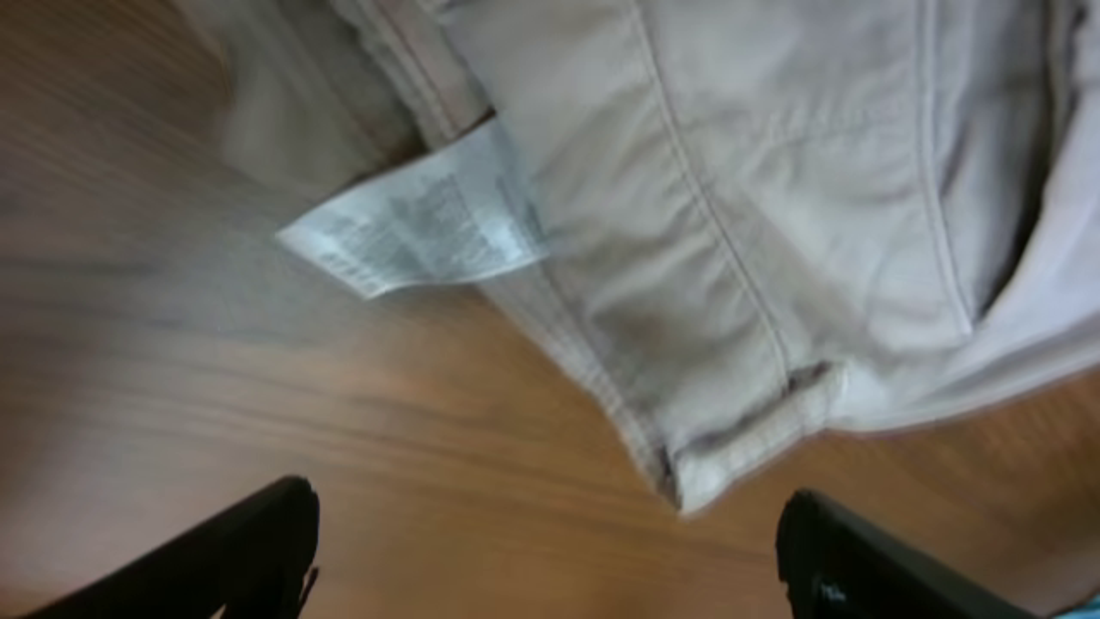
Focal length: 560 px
How much length does the small white label have?

approximately 6.3 cm

I'm about to grab the small white label. How wide is it?

approximately 3.7 cm

What's the distance from my viewpoint to the small white label?

approximately 16.2 cm

